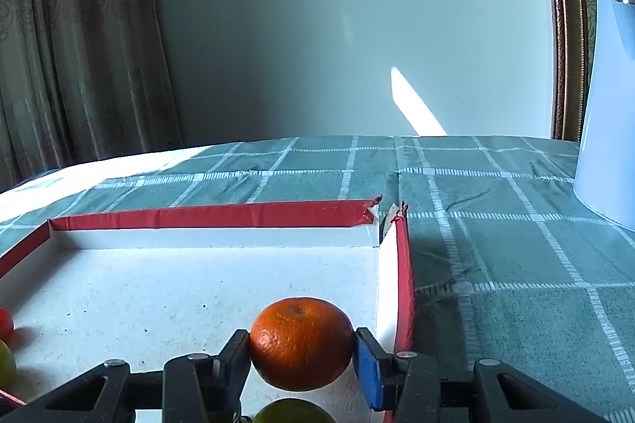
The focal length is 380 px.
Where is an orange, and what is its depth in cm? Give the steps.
Location: (303, 340)
Edge pixels: (301, 297), (304, 390)
Size in the image = √((304 - 301)² + (390 - 297)²) = 93 px
Physical size ≈ 3.3 cm
Depth = focal length · physical size / size in the image = 380 · 3.3 / 93 = 13.5 cm
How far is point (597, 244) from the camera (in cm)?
23.7
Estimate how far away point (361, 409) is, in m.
0.15
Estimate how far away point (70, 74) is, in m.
0.84
